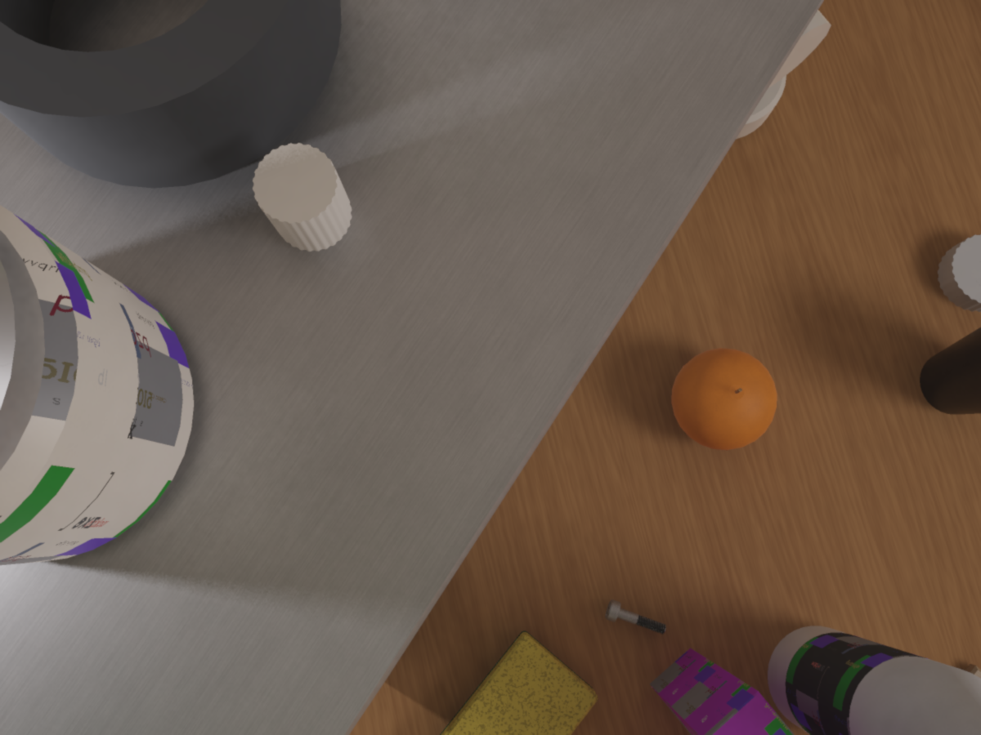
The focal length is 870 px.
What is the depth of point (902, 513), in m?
0.667
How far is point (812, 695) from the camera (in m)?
0.557
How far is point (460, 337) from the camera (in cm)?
26.1
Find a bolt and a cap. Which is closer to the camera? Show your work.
Bolt: pixel (632, 617), depth: about 64.3 cm
Cap: pixel (302, 197), depth: about 24.2 cm
Comparison: 24.2 < 64.3
Closer to the camera: cap
